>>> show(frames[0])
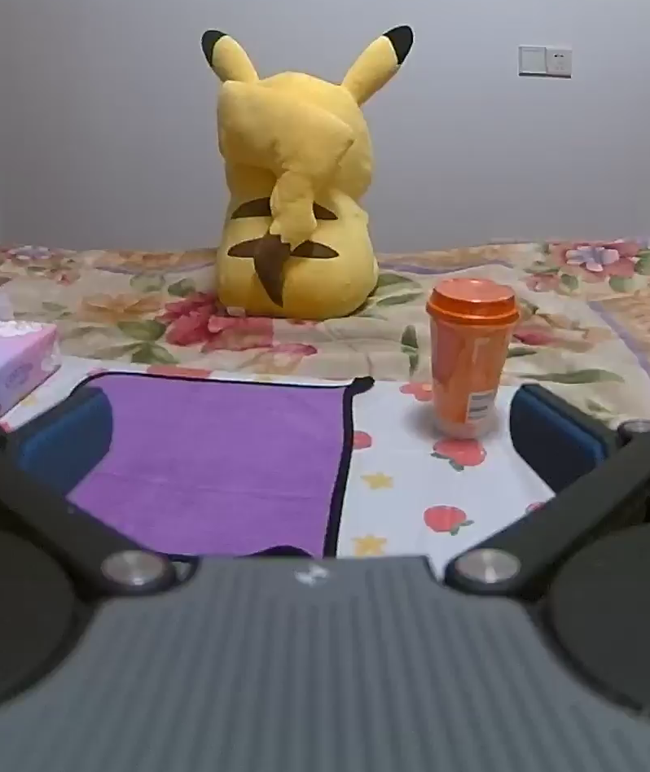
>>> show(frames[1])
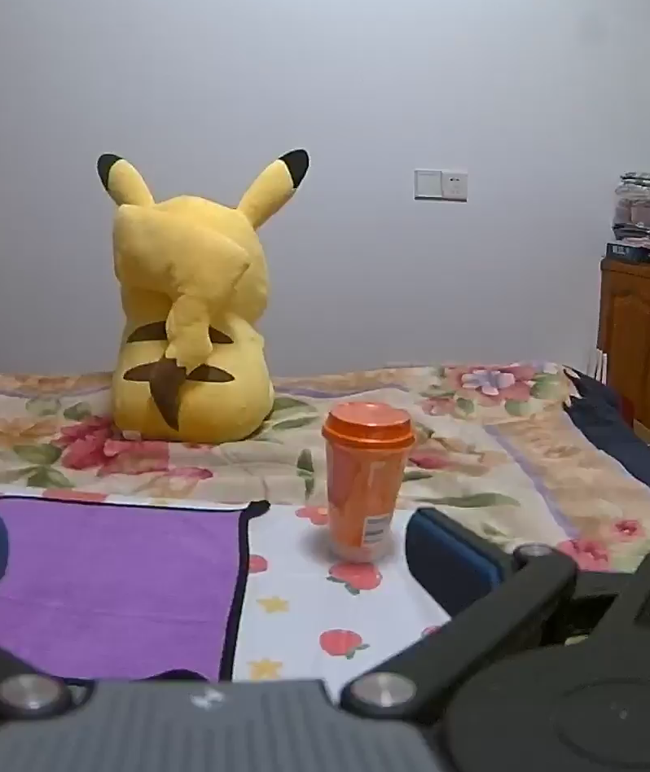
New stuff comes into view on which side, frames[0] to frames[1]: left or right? Right.
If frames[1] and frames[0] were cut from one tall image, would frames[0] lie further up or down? Down.
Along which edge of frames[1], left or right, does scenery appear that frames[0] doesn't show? Right.
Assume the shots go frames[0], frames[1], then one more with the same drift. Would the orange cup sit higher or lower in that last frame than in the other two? Lower.
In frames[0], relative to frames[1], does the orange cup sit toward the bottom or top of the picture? Top.
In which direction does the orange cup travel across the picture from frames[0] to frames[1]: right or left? Left.
